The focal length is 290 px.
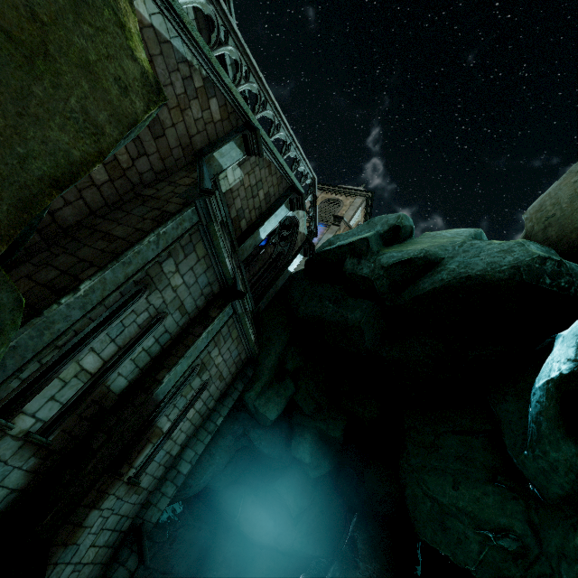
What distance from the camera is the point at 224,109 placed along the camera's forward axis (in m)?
7.91

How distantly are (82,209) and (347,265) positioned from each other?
7949 millimetres

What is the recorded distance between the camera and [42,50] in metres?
1.28

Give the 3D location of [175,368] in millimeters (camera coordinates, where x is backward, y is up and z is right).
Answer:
(-6848, -1894, -2686)

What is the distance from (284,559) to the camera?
13602 millimetres

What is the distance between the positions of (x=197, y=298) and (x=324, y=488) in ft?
40.5

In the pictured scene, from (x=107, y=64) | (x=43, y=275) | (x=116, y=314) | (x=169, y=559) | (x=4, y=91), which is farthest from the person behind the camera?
(x=169, y=559)

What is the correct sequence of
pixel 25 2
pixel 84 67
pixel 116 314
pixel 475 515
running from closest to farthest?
pixel 25 2 < pixel 84 67 < pixel 116 314 < pixel 475 515

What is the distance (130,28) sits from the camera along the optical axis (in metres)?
1.94

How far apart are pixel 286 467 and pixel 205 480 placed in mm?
4767

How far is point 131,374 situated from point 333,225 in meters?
18.5

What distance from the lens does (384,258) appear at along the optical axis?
31.9ft

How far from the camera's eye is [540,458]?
6.00 metres

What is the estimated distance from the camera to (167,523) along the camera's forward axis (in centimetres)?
1128

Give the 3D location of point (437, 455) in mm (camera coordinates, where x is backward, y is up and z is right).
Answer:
(-9195, -5302, 4727)

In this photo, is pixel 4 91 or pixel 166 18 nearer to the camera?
pixel 4 91

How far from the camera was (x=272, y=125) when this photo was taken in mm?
9891

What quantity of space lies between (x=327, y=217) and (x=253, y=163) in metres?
15.6

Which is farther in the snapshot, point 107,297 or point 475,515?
point 475,515

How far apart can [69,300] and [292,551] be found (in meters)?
15.4

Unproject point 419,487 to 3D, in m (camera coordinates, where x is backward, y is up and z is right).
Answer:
(-9.08, -6.23, 4.10)

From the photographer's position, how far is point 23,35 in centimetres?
120

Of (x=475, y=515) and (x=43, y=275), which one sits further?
(x=475, y=515)
